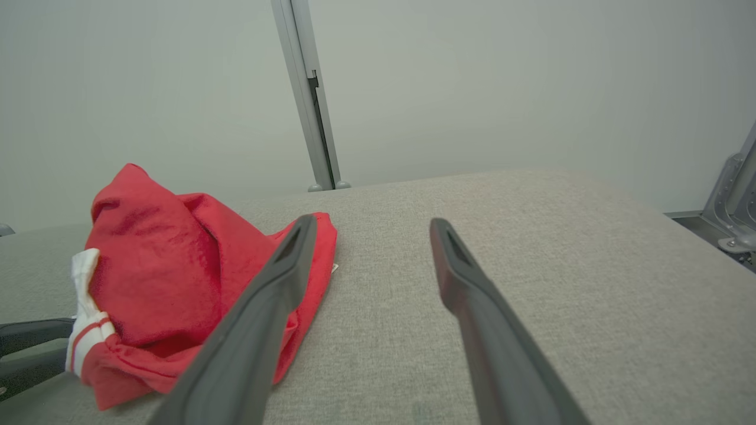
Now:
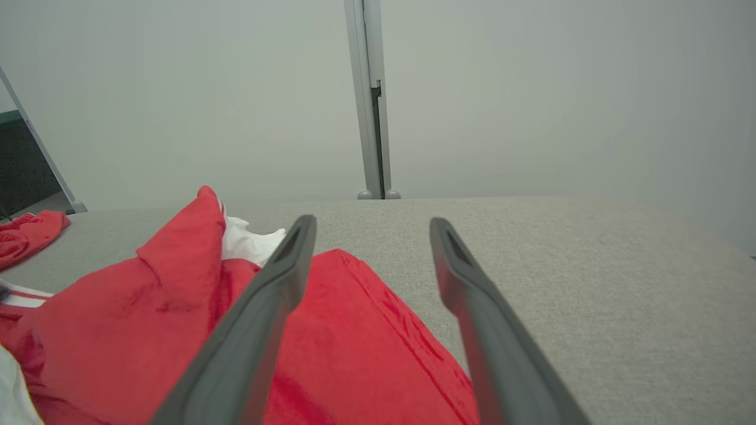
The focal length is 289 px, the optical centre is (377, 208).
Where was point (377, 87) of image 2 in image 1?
[313, 78]
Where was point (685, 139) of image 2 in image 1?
[609, 109]
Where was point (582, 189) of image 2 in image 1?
[520, 164]
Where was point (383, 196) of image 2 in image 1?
[333, 187]
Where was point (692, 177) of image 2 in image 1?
[618, 145]
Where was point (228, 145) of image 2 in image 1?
[163, 149]
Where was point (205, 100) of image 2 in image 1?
[131, 102]
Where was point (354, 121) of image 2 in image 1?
[294, 113]
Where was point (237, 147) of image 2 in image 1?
[173, 150]
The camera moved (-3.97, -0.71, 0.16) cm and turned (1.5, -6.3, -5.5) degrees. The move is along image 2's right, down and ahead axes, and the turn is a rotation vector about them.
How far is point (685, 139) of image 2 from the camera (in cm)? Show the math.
In image 1: (609, 109)
Lens distortion: too large to triangulate
Depth ≈ 56.2 cm
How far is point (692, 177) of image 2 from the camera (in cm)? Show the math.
In image 1: (618, 145)
Lens distortion: too large to triangulate
Depth ≈ 59.4 cm
